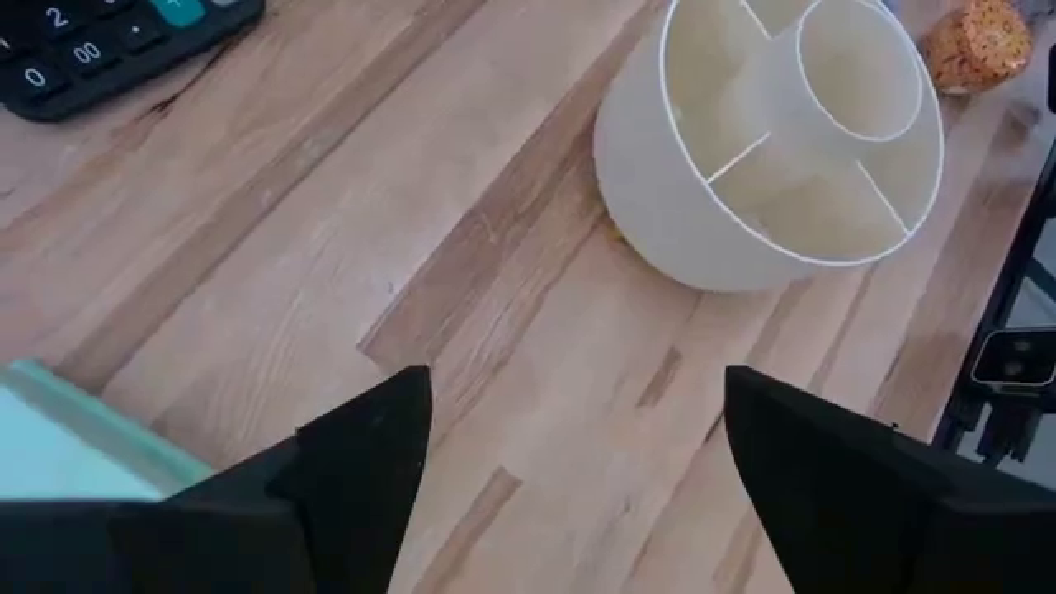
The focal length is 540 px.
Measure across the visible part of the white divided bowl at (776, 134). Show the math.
Actual size: about 16.6 cm
Opposite edges: (594, 146), (944, 146)
Size in the image = 944 - 594 = 350 px
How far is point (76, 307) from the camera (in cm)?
22.2
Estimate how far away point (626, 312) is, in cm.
29.6
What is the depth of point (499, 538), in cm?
25.6
